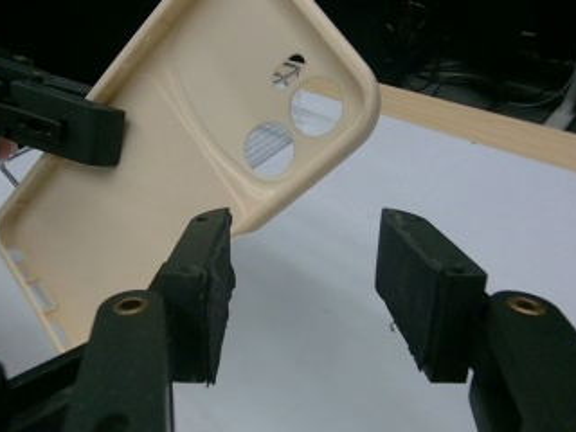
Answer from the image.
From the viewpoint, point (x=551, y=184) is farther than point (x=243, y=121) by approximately 19.2cm.
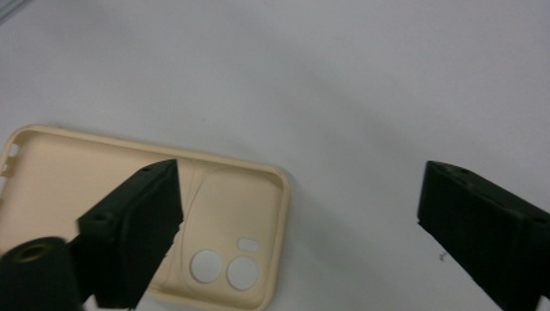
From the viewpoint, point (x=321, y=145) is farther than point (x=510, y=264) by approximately 11.3cm.
